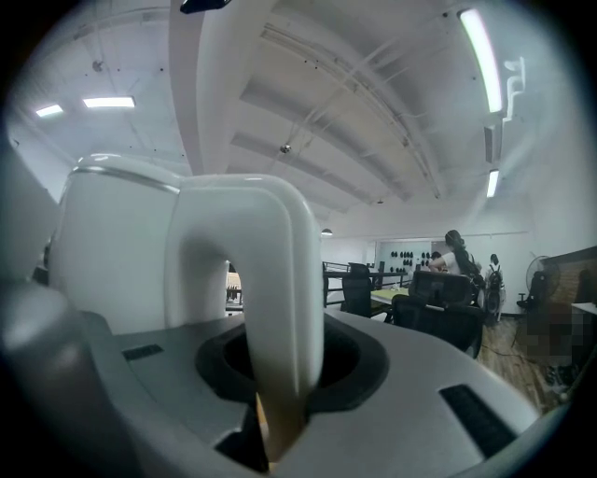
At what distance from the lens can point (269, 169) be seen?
4.069m

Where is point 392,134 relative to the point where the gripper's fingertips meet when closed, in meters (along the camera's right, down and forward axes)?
(1.859, -2.057, 2.019)

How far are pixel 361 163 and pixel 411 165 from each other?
1367 mm

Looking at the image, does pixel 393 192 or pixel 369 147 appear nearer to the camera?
pixel 369 147

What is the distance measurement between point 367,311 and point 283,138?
363.7 centimetres

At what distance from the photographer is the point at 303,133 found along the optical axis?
8.575 feet

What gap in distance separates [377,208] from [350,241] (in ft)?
5.698

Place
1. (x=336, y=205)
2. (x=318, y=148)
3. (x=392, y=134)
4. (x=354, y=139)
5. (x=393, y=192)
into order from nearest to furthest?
(x=392, y=134) < (x=354, y=139) < (x=318, y=148) < (x=393, y=192) < (x=336, y=205)

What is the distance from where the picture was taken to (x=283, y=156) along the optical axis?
3483 millimetres

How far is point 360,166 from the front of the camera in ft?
11.235

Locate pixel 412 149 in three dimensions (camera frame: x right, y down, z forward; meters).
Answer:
(2.255, -1.703, 2.066)

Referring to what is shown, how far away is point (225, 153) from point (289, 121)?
203.0cm

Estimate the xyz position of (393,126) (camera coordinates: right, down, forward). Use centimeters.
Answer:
(160.4, -186.2, 175.9)

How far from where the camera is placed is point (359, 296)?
1395 mm

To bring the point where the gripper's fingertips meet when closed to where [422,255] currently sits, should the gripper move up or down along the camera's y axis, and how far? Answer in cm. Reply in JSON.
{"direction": "down", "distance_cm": 68.8}

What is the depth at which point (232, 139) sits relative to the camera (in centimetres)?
289.1

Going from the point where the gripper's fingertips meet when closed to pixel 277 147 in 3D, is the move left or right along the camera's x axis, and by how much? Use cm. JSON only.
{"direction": "left", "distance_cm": 54.3}

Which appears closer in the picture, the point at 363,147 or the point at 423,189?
the point at 363,147

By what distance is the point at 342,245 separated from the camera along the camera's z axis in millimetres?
5939

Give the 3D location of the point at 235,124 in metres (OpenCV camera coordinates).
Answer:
(-1.389, -2.427, 2.436)

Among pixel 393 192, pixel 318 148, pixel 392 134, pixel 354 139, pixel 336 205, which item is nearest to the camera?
pixel 392 134

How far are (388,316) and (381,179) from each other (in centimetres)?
360.8

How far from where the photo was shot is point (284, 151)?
7.121 ft

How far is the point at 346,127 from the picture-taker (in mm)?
2276

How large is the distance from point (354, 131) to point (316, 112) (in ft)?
2.847

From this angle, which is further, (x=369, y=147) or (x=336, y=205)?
(x=336, y=205)

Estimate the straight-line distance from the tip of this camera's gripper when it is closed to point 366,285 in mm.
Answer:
1691
